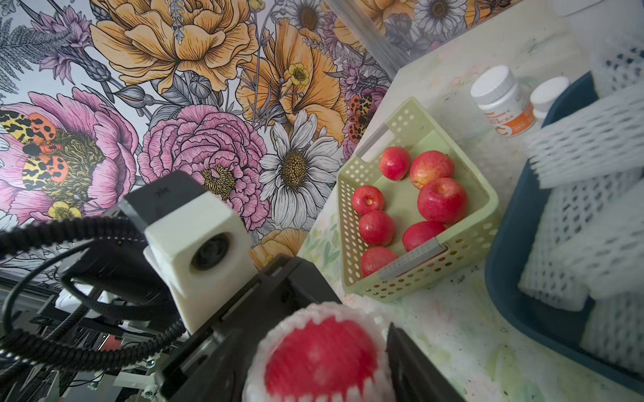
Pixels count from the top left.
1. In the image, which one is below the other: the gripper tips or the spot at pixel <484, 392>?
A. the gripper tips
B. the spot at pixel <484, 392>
B. the spot at pixel <484, 392>
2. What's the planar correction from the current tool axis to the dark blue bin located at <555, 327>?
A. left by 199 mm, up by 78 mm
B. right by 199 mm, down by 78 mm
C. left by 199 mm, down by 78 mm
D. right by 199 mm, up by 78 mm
B. right by 199 mm, down by 78 mm
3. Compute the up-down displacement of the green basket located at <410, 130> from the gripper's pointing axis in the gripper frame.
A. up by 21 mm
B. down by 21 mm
A. up by 21 mm
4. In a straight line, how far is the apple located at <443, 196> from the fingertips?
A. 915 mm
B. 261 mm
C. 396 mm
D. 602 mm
B. 261 mm
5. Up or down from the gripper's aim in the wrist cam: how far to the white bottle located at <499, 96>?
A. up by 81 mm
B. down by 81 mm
A. up by 81 mm
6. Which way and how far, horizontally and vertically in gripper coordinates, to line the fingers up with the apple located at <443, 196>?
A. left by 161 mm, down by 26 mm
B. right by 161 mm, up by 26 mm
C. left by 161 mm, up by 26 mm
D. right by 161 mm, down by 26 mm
D. right by 161 mm, down by 26 mm
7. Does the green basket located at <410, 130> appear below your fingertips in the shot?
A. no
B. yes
A. no
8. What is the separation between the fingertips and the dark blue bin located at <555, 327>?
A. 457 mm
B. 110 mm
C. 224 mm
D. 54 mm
C. 224 mm
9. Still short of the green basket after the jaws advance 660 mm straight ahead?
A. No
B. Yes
A. No
